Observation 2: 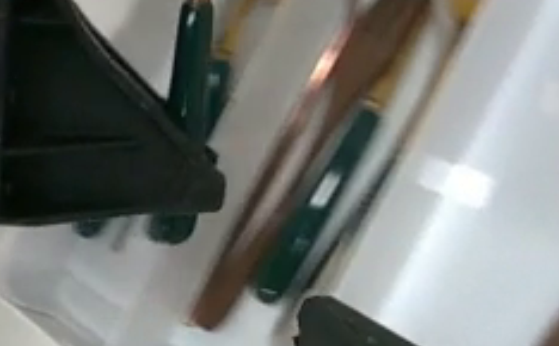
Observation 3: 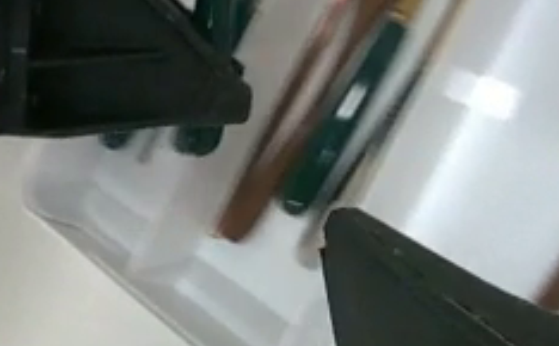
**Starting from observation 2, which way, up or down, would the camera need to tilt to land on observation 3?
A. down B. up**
A

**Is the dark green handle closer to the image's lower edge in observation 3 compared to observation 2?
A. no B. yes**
A

